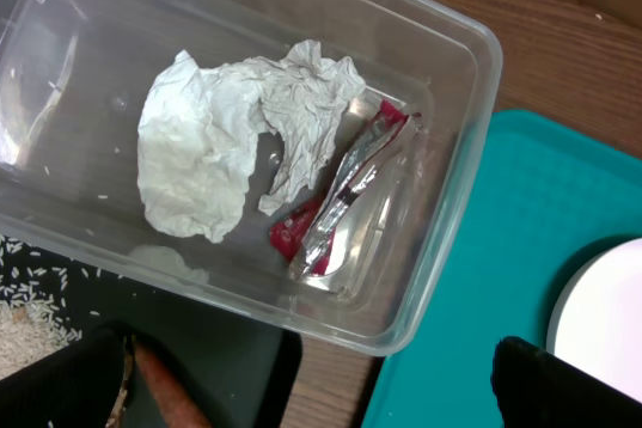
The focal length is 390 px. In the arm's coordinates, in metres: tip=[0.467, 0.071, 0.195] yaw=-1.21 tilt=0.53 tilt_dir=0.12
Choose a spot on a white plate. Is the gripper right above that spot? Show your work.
White plate: at (621, 321)
Where the gripper would land: (270, 273)
Error right in the image ≈ 0.298 m
Error up in the image ≈ -0.042 m
Image right, in the arm's axes = (cos(yaw), sin(yaw)) = (cos(-1.21), sin(-1.21)) = (0.353, -0.936)
Image up, in the arm's axes = (-sin(yaw), cos(yaw)) = (0.936, 0.353)
Move = error right * image right + error up * image up = 0.298 * (0.353, -0.936) + (-0.042) * (0.936, 0.353) = (0.066, -0.294) m
Goal = tip + move = (0.467, 0.071) + (0.066, -0.294) = (0.533, -0.223) m
Distance to move = sqrt(0.066^2 + (-0.294)^2) = 0.301 m
Lined up (within 0.02 m)? 0.301 >= 0.02, so no
